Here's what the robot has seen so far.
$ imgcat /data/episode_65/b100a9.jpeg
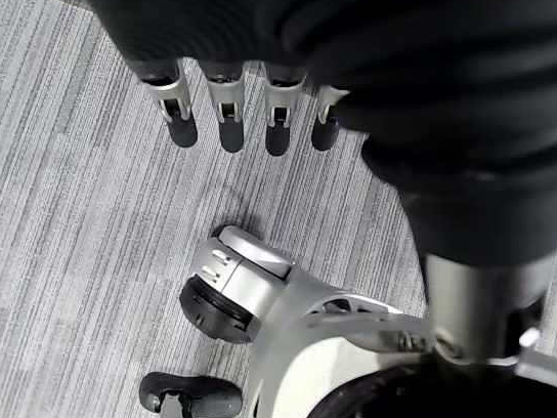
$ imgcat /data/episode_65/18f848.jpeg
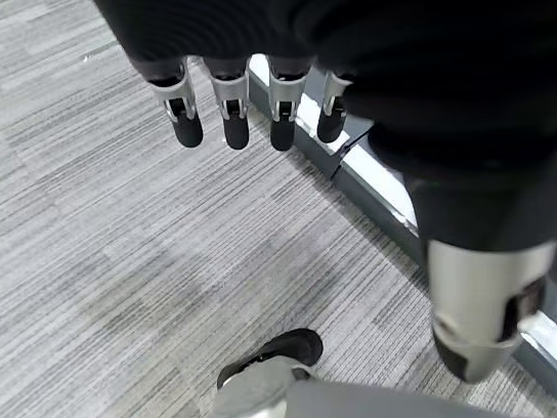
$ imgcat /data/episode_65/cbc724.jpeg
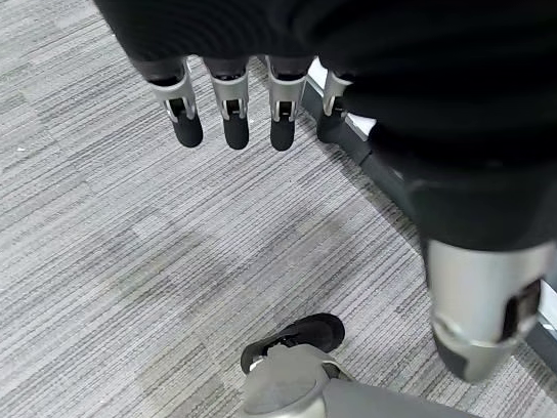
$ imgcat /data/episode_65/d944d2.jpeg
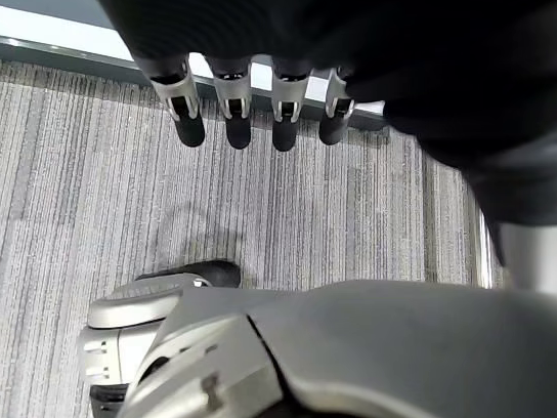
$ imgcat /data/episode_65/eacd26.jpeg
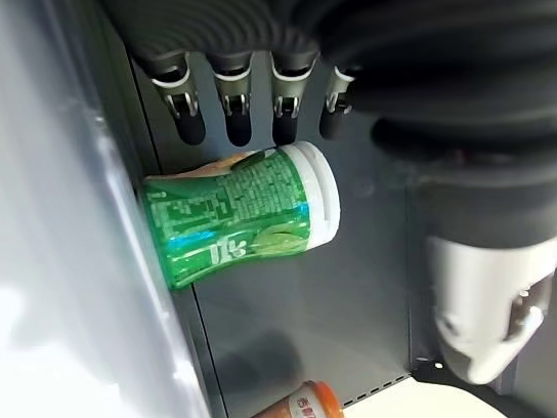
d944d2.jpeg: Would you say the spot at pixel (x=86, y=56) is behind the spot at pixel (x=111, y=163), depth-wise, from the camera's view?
No.
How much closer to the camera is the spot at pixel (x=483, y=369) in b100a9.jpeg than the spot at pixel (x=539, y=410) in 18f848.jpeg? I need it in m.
0.462 m.
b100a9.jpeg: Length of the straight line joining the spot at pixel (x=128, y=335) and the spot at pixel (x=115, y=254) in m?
0.151 m.
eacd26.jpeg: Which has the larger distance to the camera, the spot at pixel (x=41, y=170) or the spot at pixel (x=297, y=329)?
The spot at pixel (x=297, y=329).
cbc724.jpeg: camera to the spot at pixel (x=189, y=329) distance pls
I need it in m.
0.562 m.
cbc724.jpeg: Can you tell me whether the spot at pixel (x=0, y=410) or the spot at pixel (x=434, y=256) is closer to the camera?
The spot at pixel (x=434, y=256).
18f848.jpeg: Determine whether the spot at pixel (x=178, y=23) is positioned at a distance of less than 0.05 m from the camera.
No.
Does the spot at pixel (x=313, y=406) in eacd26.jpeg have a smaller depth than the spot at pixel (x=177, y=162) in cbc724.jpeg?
Yes.
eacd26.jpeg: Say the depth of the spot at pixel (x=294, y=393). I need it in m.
0.324 m.
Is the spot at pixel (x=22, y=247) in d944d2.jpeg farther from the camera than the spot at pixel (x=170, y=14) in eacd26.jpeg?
Yes.
